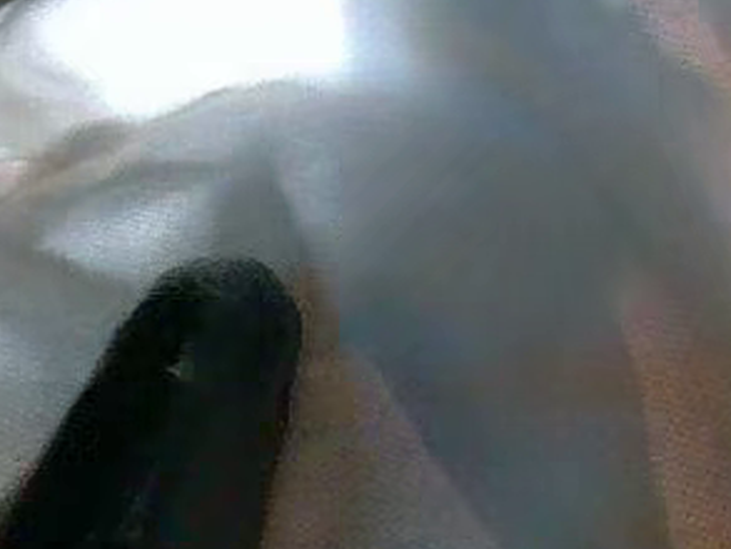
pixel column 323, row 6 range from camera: 12.9cm
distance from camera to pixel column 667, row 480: 8.8cm
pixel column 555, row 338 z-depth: 9.6cm
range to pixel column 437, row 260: 10.4cm
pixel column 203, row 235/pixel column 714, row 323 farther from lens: pixel column 203, row 235
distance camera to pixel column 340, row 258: 11.0cm
